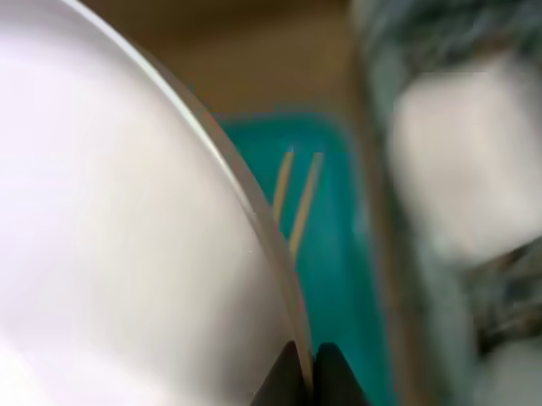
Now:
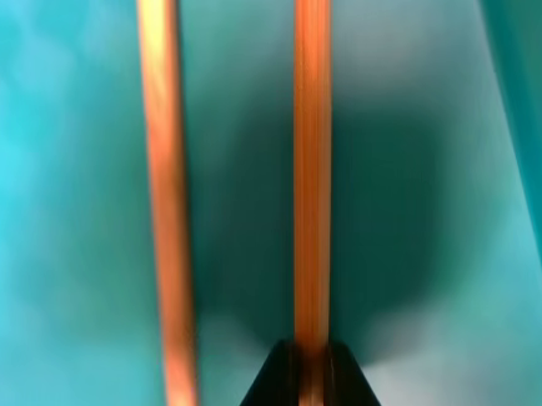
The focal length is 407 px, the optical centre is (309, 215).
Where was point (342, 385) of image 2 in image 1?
on the gripper
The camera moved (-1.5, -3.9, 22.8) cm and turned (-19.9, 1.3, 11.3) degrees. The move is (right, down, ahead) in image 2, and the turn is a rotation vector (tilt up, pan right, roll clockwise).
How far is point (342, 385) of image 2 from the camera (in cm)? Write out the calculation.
In image 1: it moves with the camera, so can't triangulate
Depth ≈ 7.2 cm
